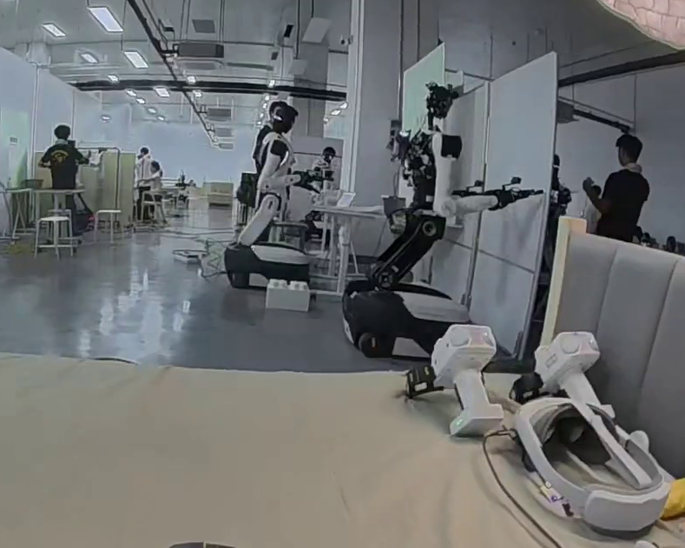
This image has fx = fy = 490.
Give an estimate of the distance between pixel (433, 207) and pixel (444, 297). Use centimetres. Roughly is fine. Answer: 55
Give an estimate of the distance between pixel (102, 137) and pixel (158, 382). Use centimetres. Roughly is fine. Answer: 649
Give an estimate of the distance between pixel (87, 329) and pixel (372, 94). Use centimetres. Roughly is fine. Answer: 449
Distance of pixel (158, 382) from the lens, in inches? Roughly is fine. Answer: 34
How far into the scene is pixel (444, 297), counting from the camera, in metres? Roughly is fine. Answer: 2.94
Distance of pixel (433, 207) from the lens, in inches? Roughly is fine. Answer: 107
